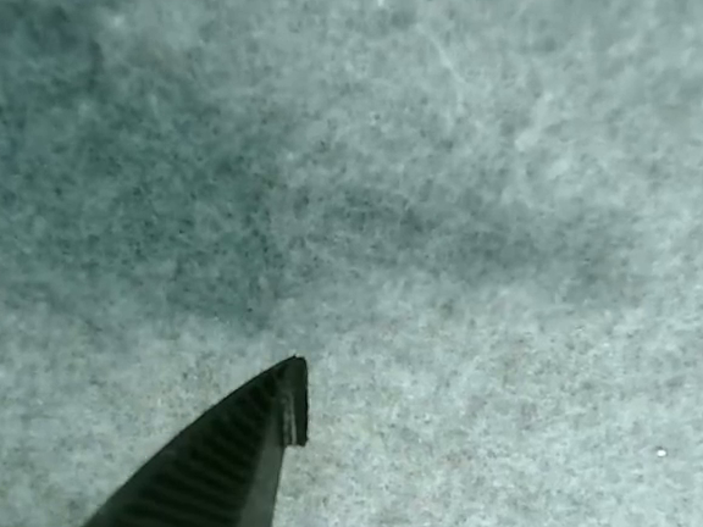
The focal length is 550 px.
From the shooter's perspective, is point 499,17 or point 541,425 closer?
point 499,17

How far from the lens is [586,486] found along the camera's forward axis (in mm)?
145

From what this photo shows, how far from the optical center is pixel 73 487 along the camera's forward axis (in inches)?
5.62

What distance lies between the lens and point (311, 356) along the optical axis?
0.438 ft

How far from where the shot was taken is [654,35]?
0.379 ft

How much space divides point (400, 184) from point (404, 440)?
0.07 m

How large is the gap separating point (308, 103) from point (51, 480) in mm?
116

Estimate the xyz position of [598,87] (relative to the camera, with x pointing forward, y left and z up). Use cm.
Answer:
(11.8, -5.2, 3.7)

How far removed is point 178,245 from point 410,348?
6.0 cm

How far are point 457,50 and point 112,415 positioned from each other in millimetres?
118

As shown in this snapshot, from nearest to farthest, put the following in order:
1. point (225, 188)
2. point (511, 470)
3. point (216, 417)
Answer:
point (216, 417) → point (225, 188) → point (511, 470)

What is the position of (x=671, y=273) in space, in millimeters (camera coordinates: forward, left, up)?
(129, -75, -2)

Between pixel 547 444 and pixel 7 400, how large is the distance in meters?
0.14

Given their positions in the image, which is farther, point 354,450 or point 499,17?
point 354,450

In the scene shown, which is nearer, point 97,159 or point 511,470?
point 97,159

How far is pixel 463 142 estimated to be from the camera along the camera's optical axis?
0.393 feet

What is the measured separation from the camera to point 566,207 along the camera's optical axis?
125 mm

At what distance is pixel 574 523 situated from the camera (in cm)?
14.8

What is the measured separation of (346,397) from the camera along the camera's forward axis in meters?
0.14

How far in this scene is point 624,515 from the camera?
0.15m

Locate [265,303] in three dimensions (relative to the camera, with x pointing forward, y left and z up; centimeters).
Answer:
(13.0, 2.0, -0.9)

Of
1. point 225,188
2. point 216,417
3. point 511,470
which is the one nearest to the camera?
point 216,417

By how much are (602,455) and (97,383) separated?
12.9cm
